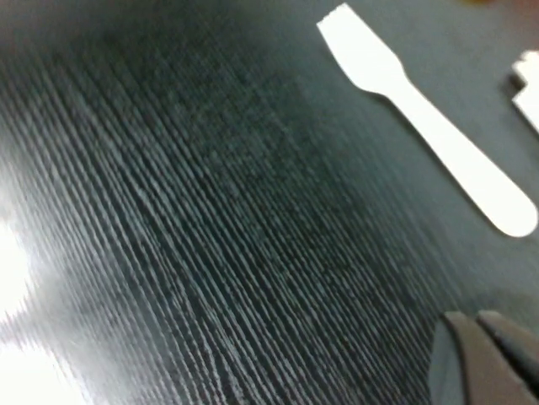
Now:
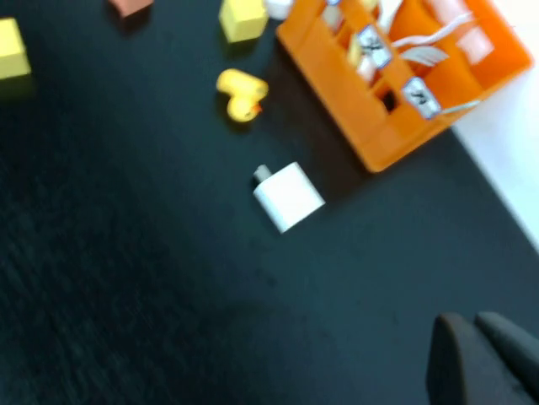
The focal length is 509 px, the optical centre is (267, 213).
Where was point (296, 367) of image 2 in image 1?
out of view
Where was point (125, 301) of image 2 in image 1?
[293, 283]
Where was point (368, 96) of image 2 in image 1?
out of view
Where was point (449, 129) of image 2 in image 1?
out of view
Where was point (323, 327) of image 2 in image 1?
out of view
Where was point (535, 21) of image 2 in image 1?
out of view
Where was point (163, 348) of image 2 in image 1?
[353, 361]
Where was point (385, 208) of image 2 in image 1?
out of view
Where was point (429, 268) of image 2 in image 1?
out of view
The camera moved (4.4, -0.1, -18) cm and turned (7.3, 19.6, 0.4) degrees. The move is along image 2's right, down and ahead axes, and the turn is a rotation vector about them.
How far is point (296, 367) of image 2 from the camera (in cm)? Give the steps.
In image 1: out of view, so can't triangulate
Estimated depth ≈ 48.3 cm
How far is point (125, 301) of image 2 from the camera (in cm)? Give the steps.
In image 1: (293, 283)
Lens distortion: small
Without the rotation = (293, 283) rotated by (-7.3, -19.6, -0.4) degrees = (113, 356)
Shift in y = 356 - 301 = 55 px
Pixels from centre = 356 - 213 = 143 px
Depth = (focal length * move down - pixels from centre * move ahead) / shift = (509 * (-0.1) - 143 * (-18)) / 55 = (-50.9 - (-2574)) / 55 = 2523.1 / 55 = 45.9 cm
